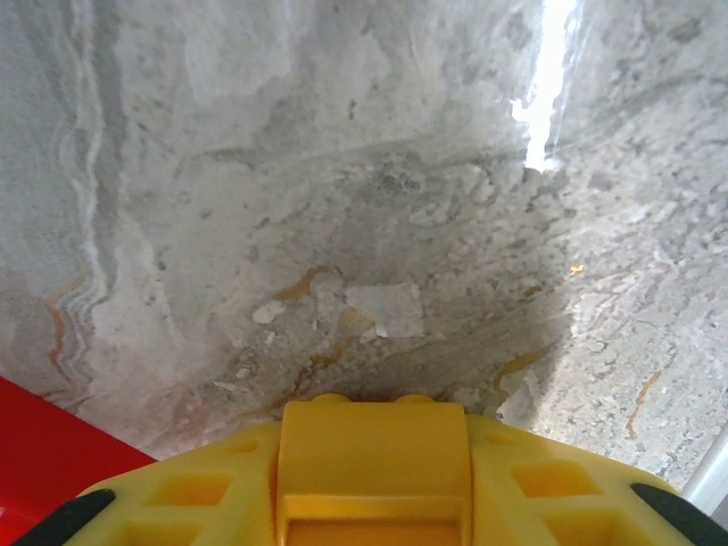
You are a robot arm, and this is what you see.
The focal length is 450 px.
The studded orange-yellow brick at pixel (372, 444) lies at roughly 3 in from the camera.
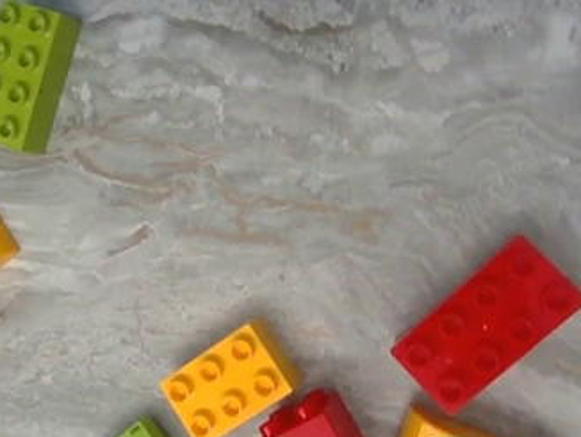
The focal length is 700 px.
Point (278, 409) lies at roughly 11 in from the camera.
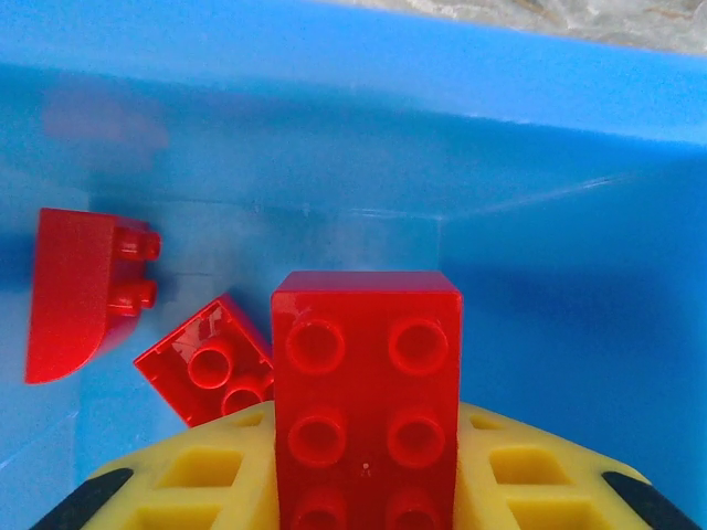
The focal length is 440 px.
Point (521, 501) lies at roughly 2 in from the camera.
